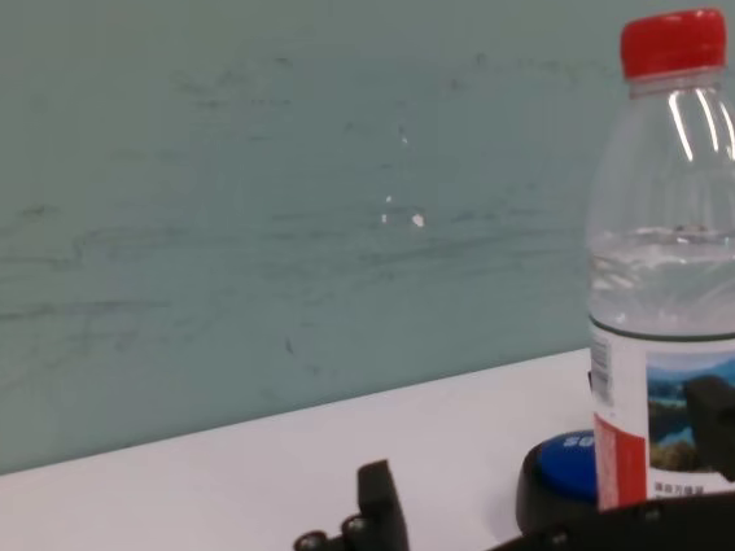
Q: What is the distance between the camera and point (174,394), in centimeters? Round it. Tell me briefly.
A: The camera sees point (174,394) at a depth of 53 centimeters.
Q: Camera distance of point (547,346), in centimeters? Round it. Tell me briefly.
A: Looking through the camera, point (547,346) is about 62 centimeters away.
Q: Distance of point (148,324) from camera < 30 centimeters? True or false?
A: False.
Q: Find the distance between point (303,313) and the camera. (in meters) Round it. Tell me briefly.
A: The depth of point (303,313) is 0.55 meters.
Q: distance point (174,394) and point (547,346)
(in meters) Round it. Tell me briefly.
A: Between point (174,394) and point (547,346), the distance is 0.29 meters.
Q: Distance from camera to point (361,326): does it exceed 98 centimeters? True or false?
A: False.
